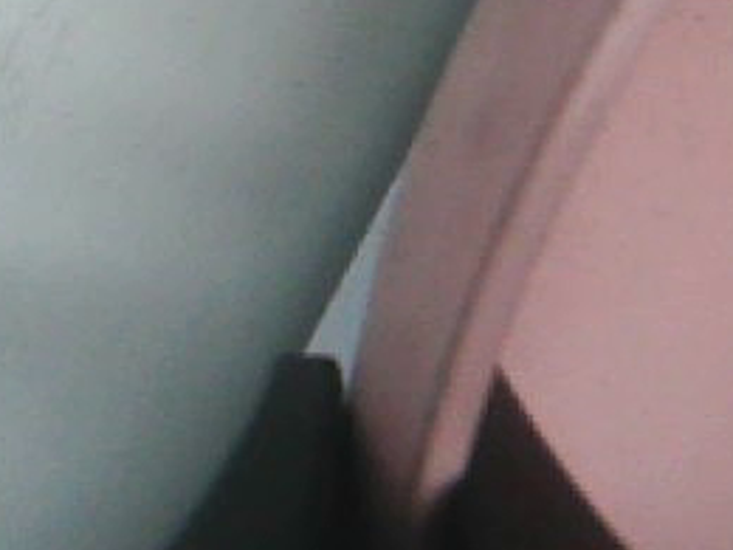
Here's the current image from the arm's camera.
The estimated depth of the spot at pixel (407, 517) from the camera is 3.7 inches.
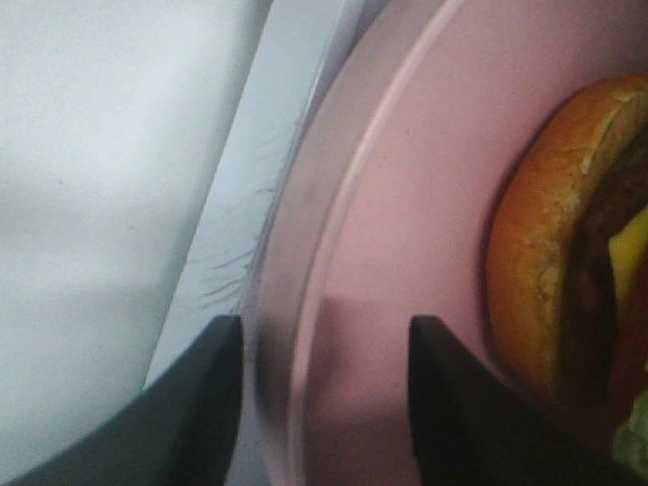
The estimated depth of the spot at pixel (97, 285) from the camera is 6.8 inches.
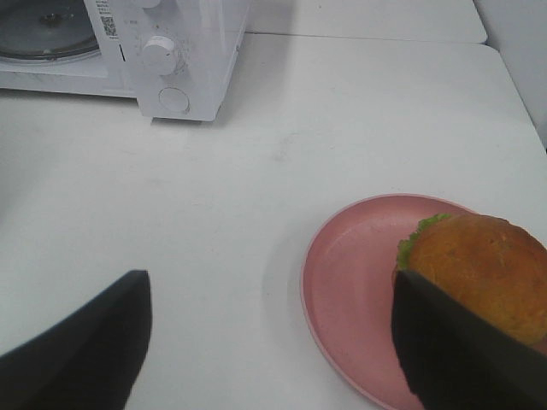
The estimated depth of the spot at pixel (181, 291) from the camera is 15.1 inches.
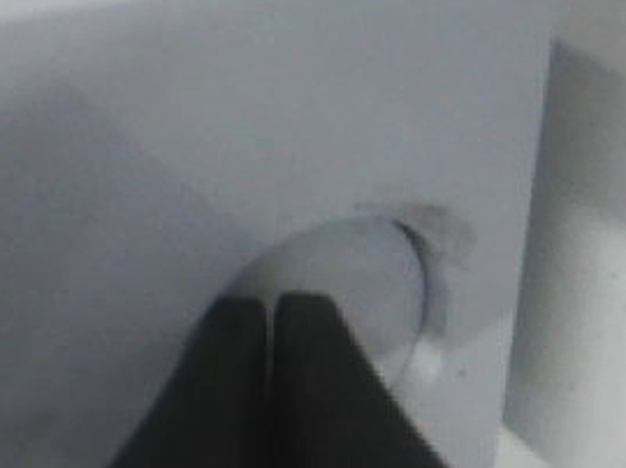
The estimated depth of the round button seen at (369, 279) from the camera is 4.8 inches.
